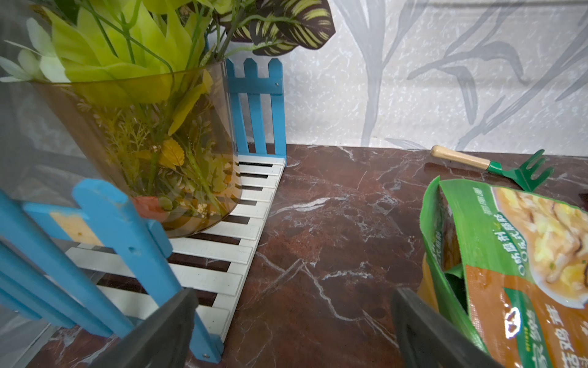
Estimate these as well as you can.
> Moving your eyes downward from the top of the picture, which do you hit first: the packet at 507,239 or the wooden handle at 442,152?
The wooden handle.
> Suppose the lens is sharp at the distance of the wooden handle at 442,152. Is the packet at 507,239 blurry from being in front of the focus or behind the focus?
In front of the focus.
